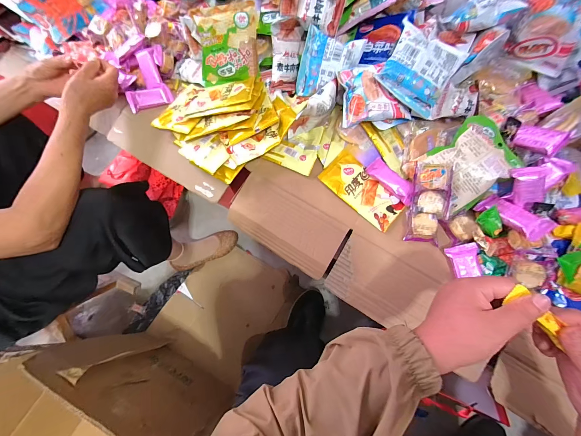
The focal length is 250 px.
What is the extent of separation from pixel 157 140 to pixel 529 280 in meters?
0.724

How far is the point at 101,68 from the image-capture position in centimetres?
50.6

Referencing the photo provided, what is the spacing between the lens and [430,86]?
0.417 metres

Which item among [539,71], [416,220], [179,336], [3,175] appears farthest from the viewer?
[179,336]

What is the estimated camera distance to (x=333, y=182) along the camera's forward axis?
459 mm

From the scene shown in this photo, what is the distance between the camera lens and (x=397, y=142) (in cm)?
47.8

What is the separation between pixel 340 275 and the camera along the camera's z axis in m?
0.441

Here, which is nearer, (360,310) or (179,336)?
(360,310)

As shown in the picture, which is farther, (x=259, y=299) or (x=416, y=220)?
(x=259, y=299)

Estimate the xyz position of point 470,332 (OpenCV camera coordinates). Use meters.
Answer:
(0.180, 0.114, 0.250)

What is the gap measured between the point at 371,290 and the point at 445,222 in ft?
0.561

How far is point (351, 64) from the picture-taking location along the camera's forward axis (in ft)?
1.555

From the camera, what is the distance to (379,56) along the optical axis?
0.486 metres

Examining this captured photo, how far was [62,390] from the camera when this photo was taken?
0.430 meters

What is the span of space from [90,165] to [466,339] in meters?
1.410

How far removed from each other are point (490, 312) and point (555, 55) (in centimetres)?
50.3

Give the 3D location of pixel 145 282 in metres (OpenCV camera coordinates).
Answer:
(-0.524, 0.233, 0.903)

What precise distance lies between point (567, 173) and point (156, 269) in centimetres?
108.9

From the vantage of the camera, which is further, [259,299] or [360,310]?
[259,299]

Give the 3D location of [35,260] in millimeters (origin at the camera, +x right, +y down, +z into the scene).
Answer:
(-472, 79, 464)

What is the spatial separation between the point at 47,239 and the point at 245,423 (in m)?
0.438

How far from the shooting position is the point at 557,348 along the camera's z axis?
26.2cm

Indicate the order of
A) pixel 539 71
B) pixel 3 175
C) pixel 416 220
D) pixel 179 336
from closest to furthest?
pixel 416 220, pixel 539 71, pixel 3 175, pixel 179 336
